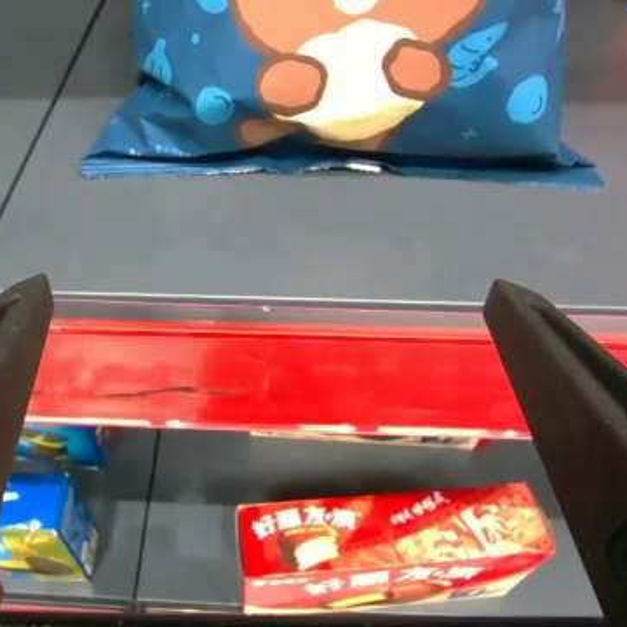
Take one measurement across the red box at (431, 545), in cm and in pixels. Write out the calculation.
Real size ≈ 24.5 cm
Edge pixels: (243, 561), (550, 536)
Size in the image = √((550 - 243)² + (561 - 536)²) = 308 px
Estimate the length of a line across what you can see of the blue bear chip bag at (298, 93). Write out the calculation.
Real size ≈ 17.0 cm
Edge pixels: (134, 93), (561, 93)
Size in the image = 561 - 134 = 427 px
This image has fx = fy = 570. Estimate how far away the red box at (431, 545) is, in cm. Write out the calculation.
Distance from the camera = focal length · real size / size in the image = 570 · 24.5 / 308 = 45.3 cm
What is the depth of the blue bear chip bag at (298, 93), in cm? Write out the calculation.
Distance from the camera = focal length · real size / size in the image = 570 · 17.0 / 427 = 22.7 cm
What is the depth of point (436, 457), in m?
0.595
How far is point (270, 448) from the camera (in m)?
0.603
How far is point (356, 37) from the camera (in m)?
0.197
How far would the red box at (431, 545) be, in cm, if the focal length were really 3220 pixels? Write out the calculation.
Distance from the camera = focal length · real size / size in the image = 3220 · 24.5 / 308 = 256.1 cm
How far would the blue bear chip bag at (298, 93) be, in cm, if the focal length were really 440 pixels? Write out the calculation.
Distance from the camera = focal length · real size / size in the image = 440 · 17.0 / 427 = 17.5 cm
